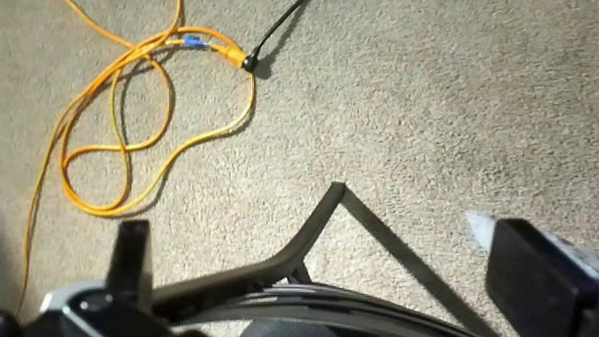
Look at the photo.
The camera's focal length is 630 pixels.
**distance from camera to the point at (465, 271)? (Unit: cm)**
125.2

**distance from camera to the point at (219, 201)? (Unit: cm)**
133.4

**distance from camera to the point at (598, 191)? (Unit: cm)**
119.0

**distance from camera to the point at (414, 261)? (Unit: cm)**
126.8

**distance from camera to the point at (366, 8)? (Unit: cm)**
123.1

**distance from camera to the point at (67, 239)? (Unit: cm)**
143.2

